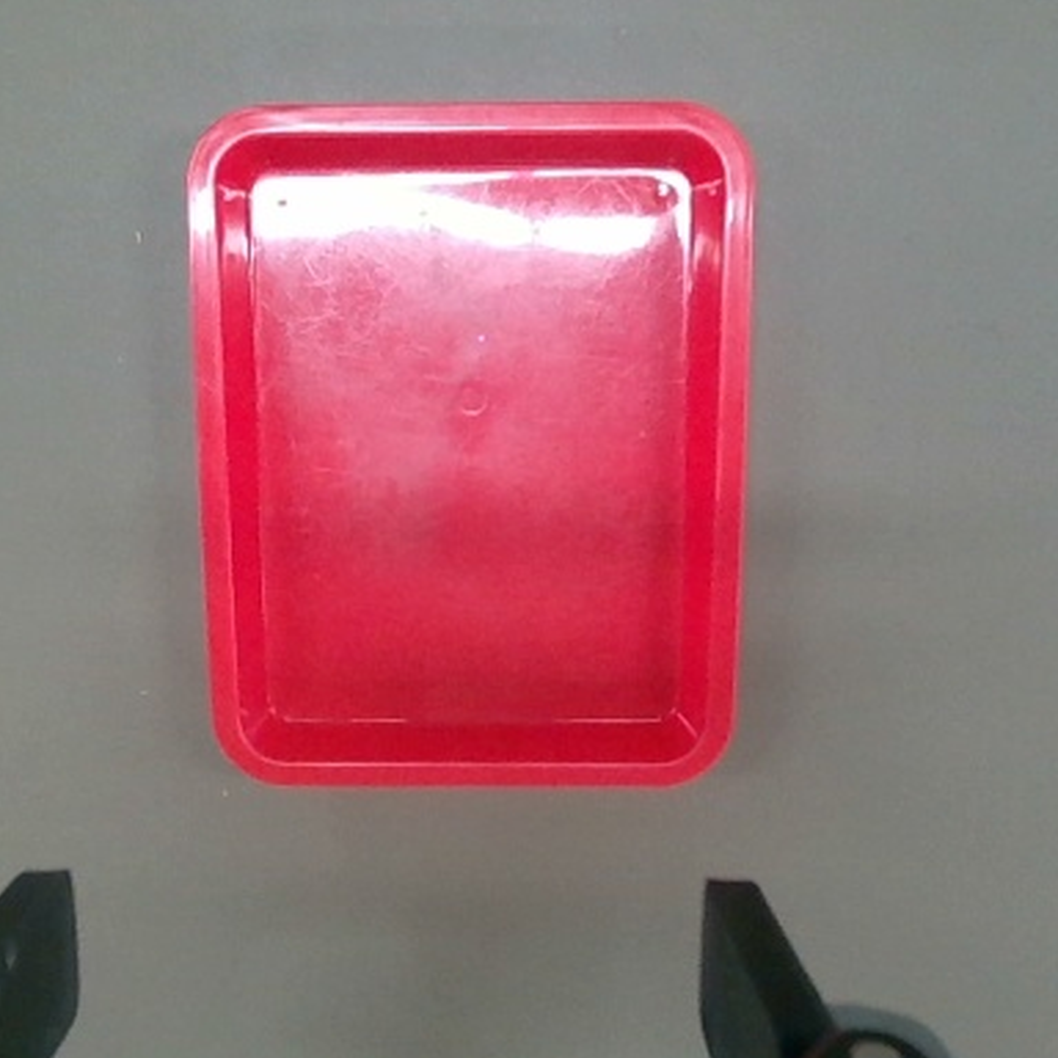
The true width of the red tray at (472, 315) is 0.26 metres.
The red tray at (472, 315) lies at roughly 0.53 metres from the camera.
